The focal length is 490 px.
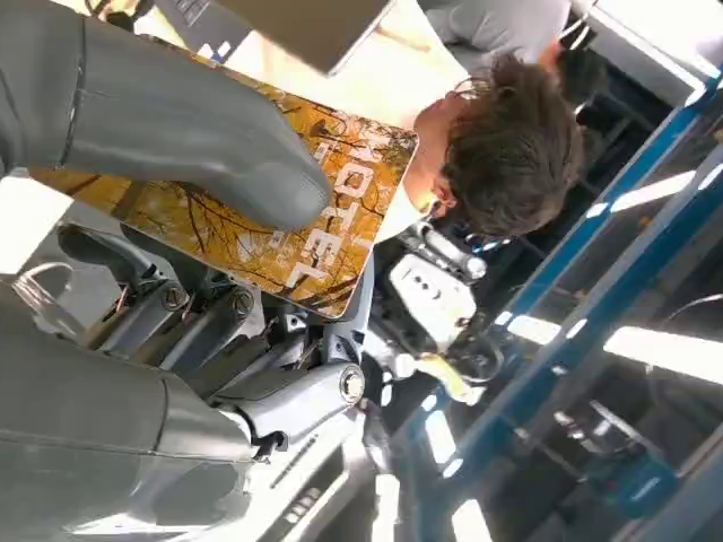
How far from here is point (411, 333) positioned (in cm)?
206.9

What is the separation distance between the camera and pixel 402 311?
206.2cm

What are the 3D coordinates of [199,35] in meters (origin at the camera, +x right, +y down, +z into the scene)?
(-0.210, -0.305, 0.615)

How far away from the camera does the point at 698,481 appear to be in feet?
6.88

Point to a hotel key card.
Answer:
(353, 219)

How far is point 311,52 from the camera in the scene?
27.9 centimetres

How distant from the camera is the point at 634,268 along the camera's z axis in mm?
4229

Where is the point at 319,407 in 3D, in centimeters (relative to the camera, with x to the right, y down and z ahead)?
(-1.1, 3.6, 12.8)

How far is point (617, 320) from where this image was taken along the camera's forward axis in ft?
14.25

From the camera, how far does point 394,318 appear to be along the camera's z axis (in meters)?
2.11

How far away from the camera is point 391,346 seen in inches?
79.42
